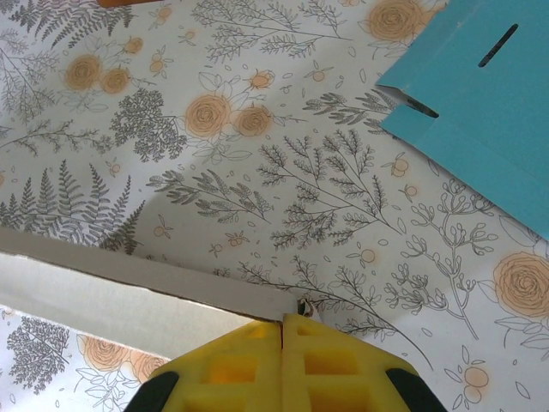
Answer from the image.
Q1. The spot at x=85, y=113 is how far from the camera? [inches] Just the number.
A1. 12.3

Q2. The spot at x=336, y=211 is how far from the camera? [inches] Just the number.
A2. 9.5

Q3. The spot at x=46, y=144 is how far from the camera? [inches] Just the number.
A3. 12.3

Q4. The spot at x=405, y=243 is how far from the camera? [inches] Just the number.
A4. 8.9

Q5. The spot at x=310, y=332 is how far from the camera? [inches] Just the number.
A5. 3.1

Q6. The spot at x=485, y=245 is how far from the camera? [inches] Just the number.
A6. 8.5

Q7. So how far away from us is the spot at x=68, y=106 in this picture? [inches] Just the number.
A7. 12.5

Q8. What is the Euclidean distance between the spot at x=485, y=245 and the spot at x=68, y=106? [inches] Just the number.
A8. 14.6

